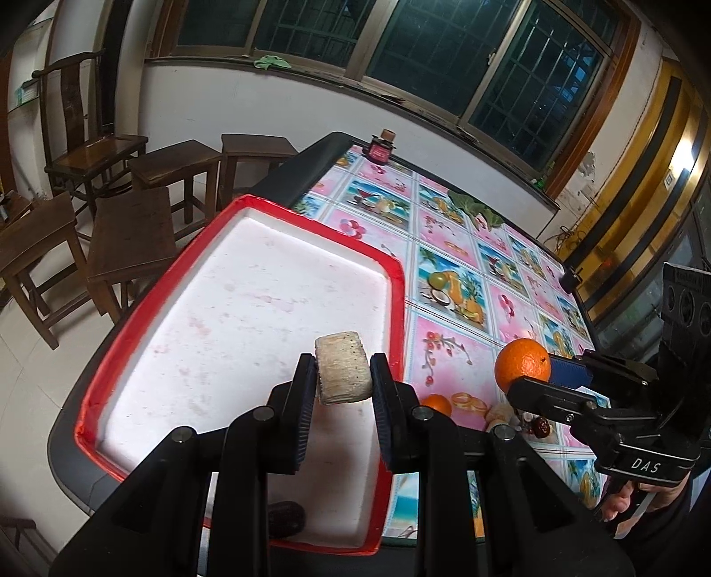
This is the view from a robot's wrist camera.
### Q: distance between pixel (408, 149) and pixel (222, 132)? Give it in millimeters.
1088

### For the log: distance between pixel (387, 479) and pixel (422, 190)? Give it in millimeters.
624

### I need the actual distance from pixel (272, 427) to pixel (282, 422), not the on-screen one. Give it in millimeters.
4

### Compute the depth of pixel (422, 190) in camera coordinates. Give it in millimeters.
622

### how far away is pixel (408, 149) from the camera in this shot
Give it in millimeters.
1273

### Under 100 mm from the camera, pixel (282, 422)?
yes

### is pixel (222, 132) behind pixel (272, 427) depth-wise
yes

